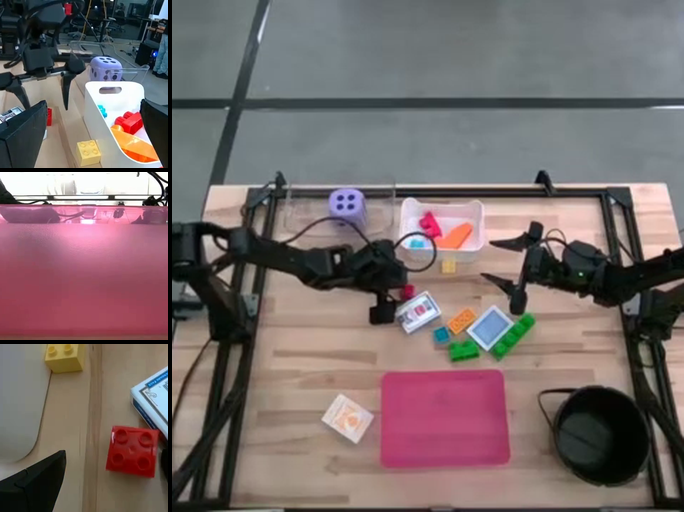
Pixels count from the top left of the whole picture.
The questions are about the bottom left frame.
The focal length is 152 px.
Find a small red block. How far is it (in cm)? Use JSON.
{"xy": [132, 451], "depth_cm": 10.2}
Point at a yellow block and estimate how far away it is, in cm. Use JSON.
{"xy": [65, 354], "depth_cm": 13.9}
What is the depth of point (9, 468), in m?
0.139
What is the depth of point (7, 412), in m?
0.106
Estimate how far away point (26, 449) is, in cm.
13.4
